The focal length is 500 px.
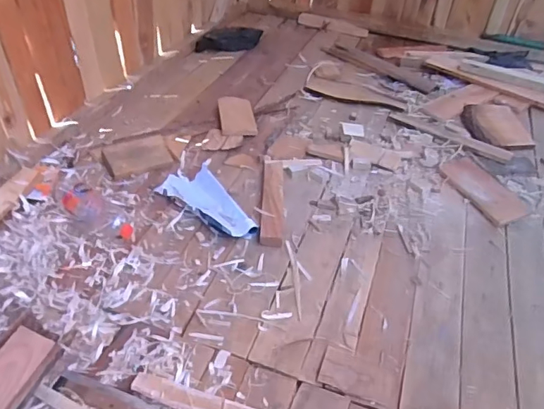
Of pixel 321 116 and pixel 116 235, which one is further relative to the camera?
pixel 321 116

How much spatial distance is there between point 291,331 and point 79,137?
77.5 centimetres

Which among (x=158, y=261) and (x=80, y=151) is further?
(x=80, y=151)

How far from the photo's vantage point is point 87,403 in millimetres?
731

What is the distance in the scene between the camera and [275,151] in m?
1.31

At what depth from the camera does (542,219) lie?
1.18 metres

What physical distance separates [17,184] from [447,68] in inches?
56.49

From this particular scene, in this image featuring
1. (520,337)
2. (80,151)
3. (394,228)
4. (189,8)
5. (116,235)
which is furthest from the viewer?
(189,8)

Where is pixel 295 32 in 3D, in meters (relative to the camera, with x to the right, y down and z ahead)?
(0.098, -0.716, 2.057)

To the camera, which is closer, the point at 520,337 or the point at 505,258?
the point at 520,337

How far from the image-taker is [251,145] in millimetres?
1314

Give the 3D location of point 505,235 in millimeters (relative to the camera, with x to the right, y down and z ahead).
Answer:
(533, 70, 1130)

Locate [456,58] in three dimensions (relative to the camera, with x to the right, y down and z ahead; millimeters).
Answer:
(680, -539, 1826)

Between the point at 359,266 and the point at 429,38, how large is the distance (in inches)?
55.03

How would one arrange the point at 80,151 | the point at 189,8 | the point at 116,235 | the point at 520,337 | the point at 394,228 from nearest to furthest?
the point at 520,337 < the point at 116,235 < the point at 394,228 < the point at 80,151 < the point at 189,8

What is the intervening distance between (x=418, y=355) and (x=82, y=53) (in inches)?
44.46

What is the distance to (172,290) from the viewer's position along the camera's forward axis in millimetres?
920

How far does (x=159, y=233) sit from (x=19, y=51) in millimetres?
543

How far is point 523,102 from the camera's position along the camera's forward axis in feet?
5.33

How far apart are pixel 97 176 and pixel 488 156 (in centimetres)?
102.9

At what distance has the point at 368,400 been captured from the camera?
0.78 m

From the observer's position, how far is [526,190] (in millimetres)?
1272

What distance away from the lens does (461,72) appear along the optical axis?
1.76 m
